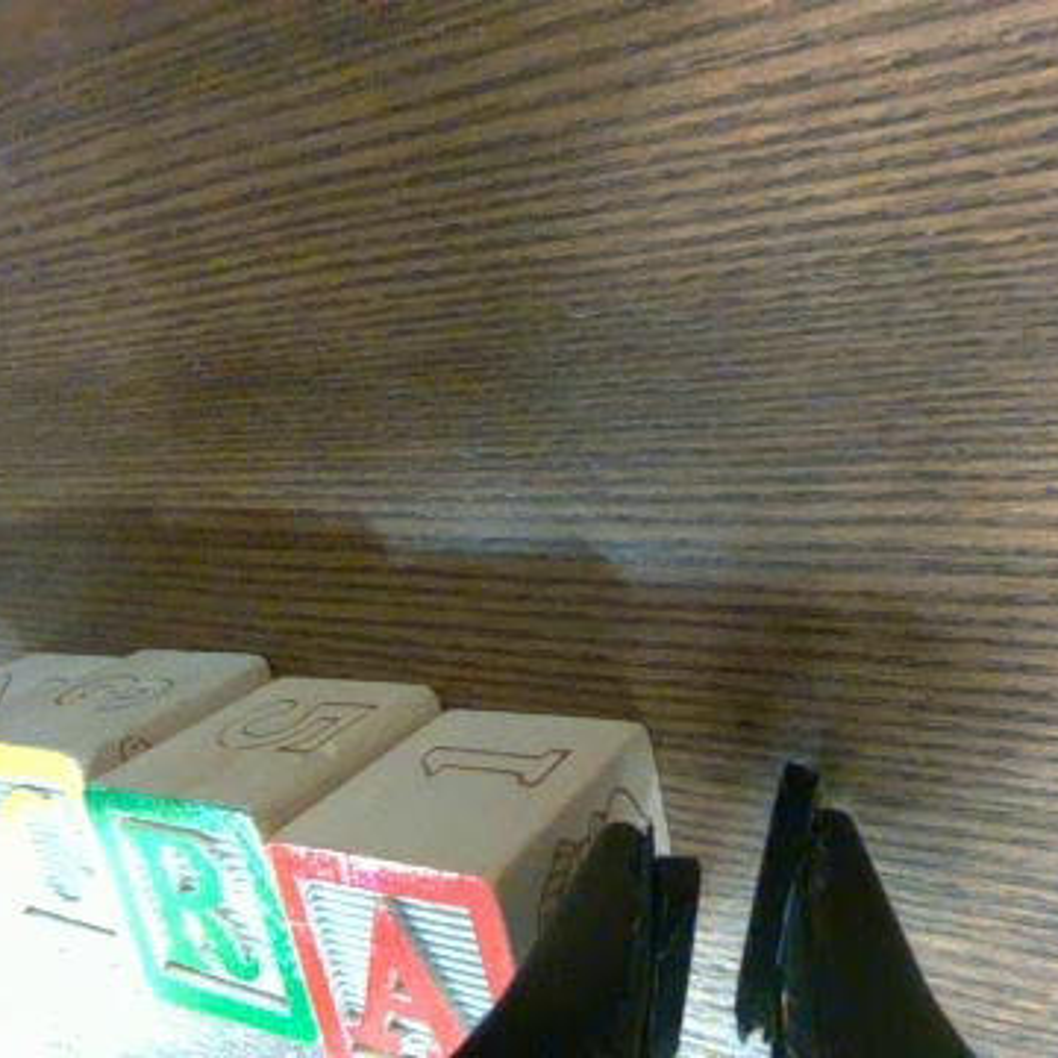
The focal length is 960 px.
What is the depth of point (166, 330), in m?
0.128
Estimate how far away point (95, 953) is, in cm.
12.2
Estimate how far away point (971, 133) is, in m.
0.079
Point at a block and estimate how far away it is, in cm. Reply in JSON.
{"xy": [424, 862], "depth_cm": 8.9}
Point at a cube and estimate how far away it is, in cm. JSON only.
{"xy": [33, 753], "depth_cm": 11.6}
